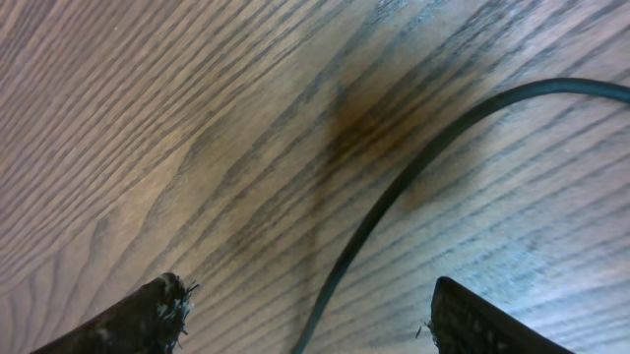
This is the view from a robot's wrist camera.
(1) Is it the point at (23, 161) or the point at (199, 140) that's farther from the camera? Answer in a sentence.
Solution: Of the point at (23, 161) and the point at (199, 140), the one farther from the camera is the point at (23, 161).
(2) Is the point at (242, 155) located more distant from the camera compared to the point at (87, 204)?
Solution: no
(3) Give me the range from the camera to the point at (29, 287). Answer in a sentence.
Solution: The camera is separated from the point at (29, 287) by 19.9 centimeters.
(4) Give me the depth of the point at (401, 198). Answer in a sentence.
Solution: The picture puts the point at (401, 198) at a depth of 12.4 centimeters.
